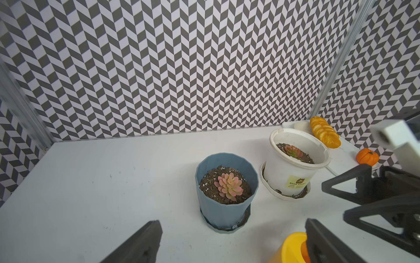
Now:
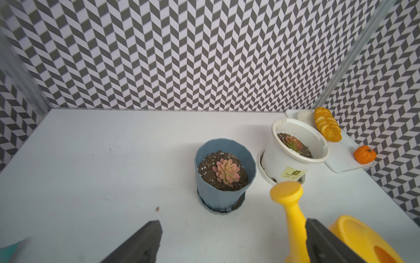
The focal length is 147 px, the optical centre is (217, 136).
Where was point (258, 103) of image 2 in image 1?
[254, 118]
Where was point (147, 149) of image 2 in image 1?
[148, 172]
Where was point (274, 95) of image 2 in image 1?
[269, 109]
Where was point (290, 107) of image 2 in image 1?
[286, 120]
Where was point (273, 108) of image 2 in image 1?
[269, 122]
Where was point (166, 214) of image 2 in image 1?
[169, 239]
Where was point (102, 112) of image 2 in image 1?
[103, 142]
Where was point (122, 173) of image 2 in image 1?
[123, 199]
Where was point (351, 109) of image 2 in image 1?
[345, 115]
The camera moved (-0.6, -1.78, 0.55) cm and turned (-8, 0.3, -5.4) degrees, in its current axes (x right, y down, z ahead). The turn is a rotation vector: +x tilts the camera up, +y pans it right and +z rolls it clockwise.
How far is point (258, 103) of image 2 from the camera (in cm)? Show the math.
Match in image 1: (254, 118)
Lens distortion: small
Corrected for the turn = (254, 118) rotated by (8, -0.3, 5.4) degrees = (257, 100)
Disparity in y = 100 - 103 = -3 px, too small to triangulate
Depth by eye ~ 75.1 cm
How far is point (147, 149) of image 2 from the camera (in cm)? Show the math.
Match in image 1: (148, 172)
Lens distortion: small
Corrected for the turn = (148, 172) rotated by (8, -0.3, 5.4) degrees = (146, 144)
Disparity in y = 144 - 149 = -5 px, too small to triangulate
Depth by eye ~ 46.9 cm
